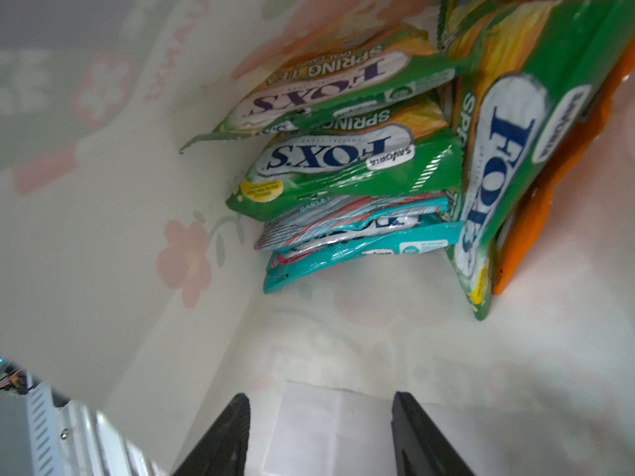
<question>Would pulling the snacks near <403, 185> toward the orange packet near <551, 185> mean dragging it to the right in the image?</question>
<answer>Yes.</answer>
<question>Suppose a caption reads 'the snacks near <403, 185> appears on the right side of the orange packet near <551, 185>'. Is the caption in error?</question>
<answer>Yes.</answer>
